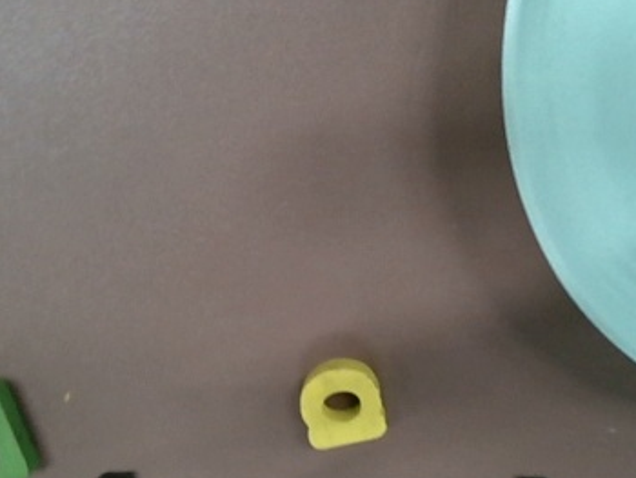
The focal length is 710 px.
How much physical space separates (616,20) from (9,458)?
0.706 feet

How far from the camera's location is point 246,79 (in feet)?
0.643

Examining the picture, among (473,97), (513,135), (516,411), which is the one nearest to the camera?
(513,135)

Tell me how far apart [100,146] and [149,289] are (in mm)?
43

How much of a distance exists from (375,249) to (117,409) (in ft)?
0.308

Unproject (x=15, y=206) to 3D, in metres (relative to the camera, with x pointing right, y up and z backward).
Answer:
(-0.085, 0.009, -0.207)

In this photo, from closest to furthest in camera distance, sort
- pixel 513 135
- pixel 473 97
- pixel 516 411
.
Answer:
1. pixel 513 135
2. pixel 473 97
3. pixel 516 411

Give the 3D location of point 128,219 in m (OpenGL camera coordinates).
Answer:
(-0.054, 0.006, -0.207)

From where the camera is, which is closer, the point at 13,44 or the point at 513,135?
the point at 513,135

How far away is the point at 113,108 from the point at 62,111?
1.4 centimetres

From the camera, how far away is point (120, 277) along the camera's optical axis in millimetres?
211

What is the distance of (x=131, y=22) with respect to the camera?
0.194 m

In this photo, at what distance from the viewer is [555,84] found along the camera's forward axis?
0.181m

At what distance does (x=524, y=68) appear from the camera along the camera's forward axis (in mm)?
168

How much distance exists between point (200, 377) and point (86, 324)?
3.7 cm

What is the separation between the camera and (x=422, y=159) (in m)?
0.198

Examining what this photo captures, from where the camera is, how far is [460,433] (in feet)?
0.717

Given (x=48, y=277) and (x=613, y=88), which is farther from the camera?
(x=48, y=277)

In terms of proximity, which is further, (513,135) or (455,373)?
(455,373)

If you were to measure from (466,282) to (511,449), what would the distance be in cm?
5.9

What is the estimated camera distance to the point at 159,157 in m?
0.202

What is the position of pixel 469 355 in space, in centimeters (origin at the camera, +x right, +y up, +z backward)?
(4.7, -3.6, -21.2)

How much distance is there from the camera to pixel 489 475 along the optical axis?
0.728 feet
